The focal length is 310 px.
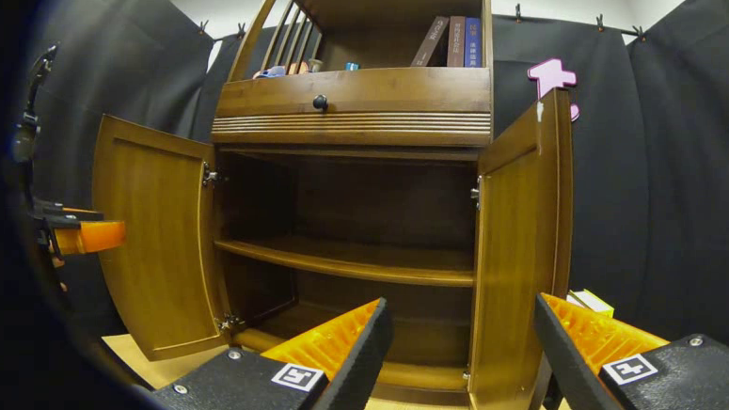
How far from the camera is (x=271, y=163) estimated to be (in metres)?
0.83

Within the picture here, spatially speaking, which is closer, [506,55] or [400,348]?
[400,348]

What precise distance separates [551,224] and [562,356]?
0.10 m

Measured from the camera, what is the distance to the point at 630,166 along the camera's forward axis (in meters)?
0.77

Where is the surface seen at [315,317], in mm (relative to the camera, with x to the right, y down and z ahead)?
(-179, 408, 912)

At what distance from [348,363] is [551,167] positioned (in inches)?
6.53

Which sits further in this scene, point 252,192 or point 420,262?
point 252,192

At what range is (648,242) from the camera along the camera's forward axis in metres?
0.74

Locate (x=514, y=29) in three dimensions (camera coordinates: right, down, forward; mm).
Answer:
(574, -822, 930)

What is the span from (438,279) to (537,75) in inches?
37.45

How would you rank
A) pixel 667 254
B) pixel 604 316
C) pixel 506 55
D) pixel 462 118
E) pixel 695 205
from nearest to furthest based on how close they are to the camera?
pixel 604 316 → pixel 462 118 → pixel 695 205 → pixel 667 254 → pixel 506 55

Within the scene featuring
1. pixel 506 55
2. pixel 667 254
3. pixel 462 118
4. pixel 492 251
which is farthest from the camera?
pixel 506 55

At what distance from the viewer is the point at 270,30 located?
1235mm

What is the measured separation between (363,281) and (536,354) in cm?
82.3

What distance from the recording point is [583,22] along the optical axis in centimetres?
84.0

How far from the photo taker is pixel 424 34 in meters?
0.86

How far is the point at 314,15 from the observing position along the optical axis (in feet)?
2.83

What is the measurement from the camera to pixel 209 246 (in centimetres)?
62.2

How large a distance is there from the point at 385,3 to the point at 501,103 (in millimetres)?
578

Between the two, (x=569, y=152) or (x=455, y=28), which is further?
(x=455, y=28)

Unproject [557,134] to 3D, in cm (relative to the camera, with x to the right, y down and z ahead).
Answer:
(11.6, -4.8, 15.2)

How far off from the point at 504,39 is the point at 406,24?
17.12 inches

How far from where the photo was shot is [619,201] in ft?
2.60
